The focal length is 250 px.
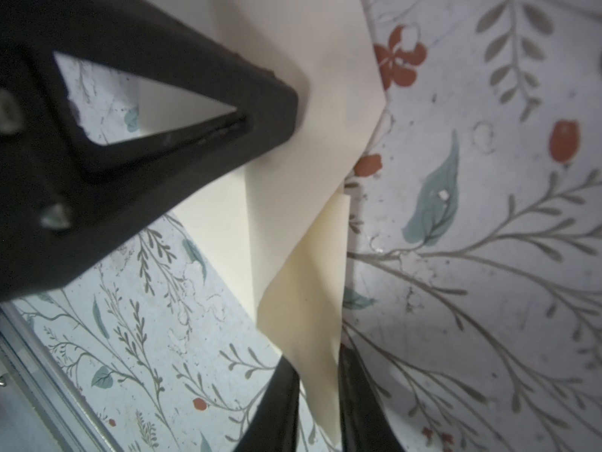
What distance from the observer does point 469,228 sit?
0.07m

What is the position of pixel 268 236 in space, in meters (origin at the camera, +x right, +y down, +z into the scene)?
(-0.012, 0.004, 0.099)

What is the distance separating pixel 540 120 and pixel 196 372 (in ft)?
0.57

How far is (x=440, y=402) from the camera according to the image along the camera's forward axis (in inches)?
3.27

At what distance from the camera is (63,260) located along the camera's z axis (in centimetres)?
6.4

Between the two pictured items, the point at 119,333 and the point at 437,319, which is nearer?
the point at 437,319

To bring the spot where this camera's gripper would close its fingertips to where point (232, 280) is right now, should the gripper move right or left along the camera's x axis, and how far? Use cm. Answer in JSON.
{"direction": "left", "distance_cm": 3.7}

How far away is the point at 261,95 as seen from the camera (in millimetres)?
71

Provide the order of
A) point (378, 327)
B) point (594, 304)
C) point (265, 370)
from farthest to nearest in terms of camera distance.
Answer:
point (265, 370) → point (378, 327) → point (594, 304)

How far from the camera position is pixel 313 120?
84 millimetres

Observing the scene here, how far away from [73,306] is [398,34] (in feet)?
0.81

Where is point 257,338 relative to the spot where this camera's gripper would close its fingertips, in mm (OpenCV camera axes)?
(-26, -1, 21)

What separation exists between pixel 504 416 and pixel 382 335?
0.137 feet

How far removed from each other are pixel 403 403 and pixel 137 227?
0.336 feet

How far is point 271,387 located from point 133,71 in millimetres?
80

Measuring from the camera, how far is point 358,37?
7.5cm

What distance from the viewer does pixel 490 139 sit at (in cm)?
6.4

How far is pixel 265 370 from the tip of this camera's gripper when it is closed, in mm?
35

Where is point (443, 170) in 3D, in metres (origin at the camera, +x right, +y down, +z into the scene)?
(0.042, -0.015, 0.071)

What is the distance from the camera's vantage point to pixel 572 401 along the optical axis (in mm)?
65

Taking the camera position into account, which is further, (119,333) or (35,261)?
(119,333)

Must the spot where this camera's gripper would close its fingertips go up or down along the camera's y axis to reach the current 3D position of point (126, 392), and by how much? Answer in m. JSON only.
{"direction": "down", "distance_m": 0.055}

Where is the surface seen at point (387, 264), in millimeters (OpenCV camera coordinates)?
(29, 12, 83)

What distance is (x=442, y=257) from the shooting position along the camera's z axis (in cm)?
7.5

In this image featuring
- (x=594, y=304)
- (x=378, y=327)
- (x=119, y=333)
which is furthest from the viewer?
(x=119, y=333)

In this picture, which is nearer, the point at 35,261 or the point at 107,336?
the point at 35,261

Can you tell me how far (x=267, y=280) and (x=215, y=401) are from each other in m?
0.08
